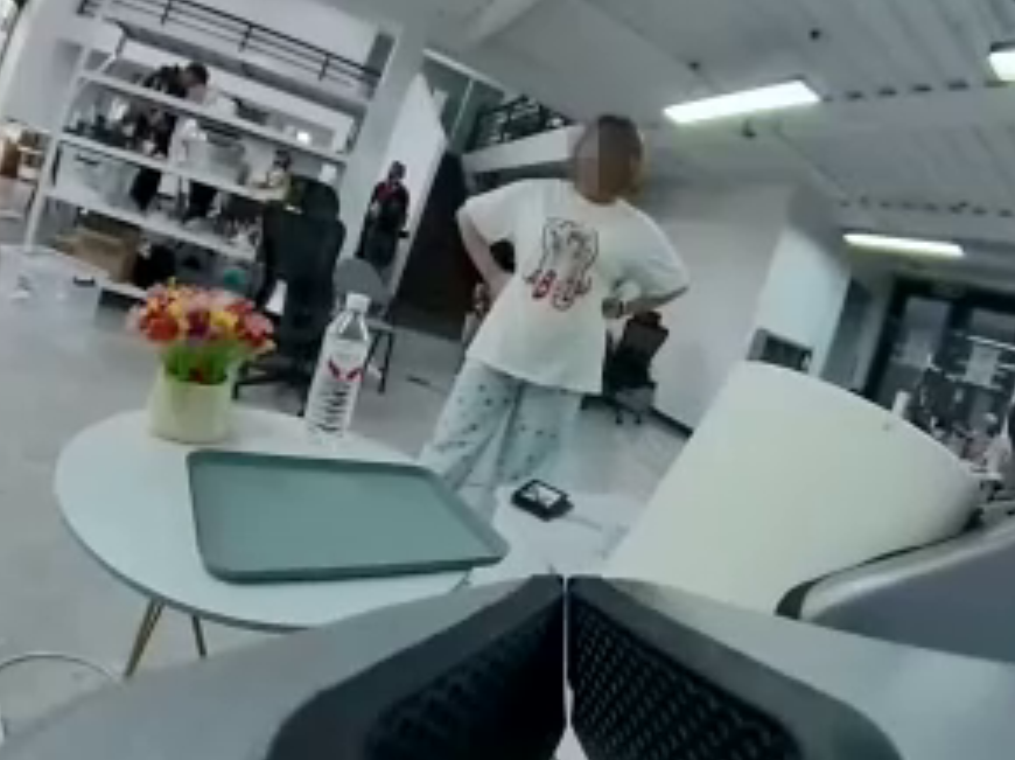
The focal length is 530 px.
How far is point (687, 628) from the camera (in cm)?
8.3
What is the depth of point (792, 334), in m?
5.134
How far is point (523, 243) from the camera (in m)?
1.569
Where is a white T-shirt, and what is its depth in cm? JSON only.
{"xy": [579, 253], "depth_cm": 155.5}
